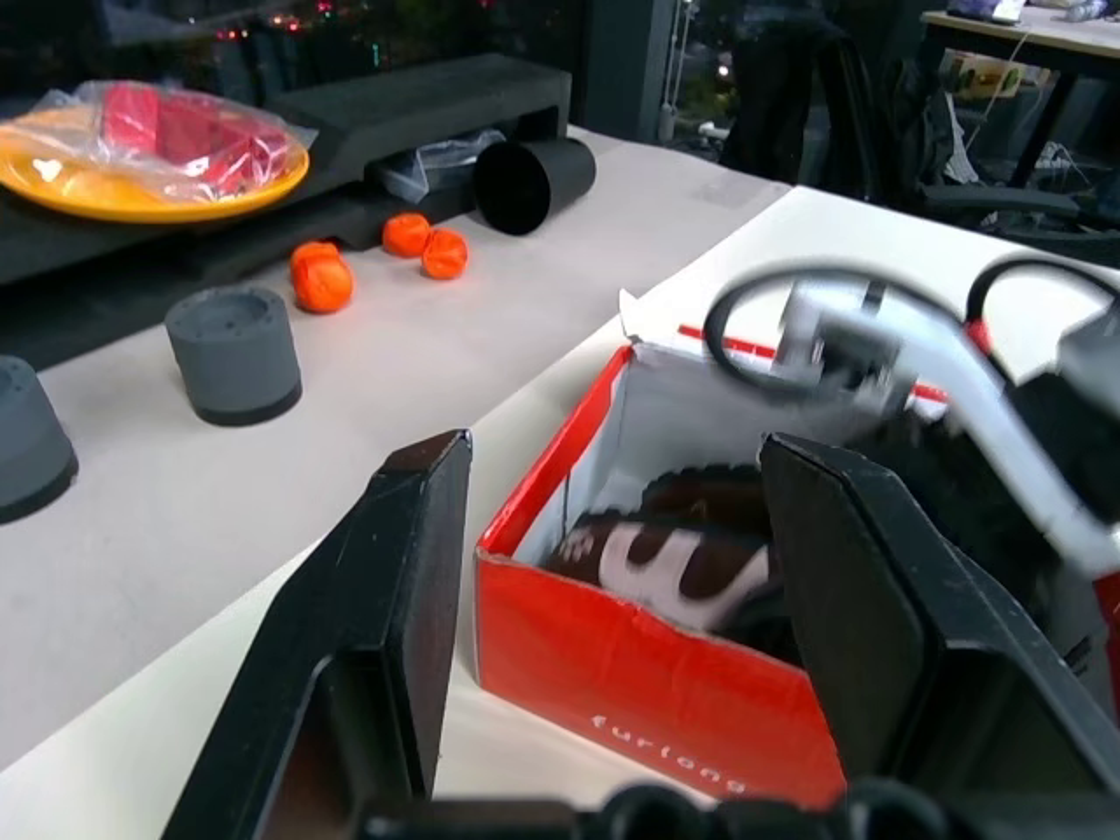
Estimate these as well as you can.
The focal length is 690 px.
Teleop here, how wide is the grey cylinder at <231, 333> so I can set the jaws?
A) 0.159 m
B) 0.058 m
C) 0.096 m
B
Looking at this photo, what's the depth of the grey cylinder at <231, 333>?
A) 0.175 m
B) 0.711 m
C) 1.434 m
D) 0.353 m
D
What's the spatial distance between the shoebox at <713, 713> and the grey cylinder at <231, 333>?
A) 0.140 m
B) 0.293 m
B
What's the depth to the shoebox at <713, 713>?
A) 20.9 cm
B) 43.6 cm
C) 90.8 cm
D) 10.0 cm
A
